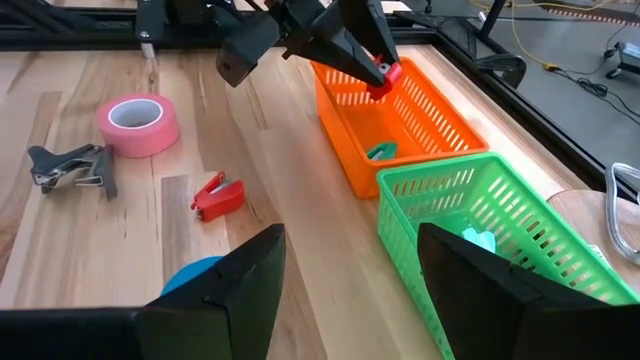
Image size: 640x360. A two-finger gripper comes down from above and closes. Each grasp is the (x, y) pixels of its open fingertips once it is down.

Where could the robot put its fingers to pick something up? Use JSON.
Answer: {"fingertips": [[85, 141], [176, 150]]}

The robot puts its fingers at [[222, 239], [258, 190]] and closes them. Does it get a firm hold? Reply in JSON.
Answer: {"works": false, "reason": "slips"}

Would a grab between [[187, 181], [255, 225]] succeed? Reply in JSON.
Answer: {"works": true}

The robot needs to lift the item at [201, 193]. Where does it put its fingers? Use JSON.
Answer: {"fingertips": [[197, 187], [244, 218]]}

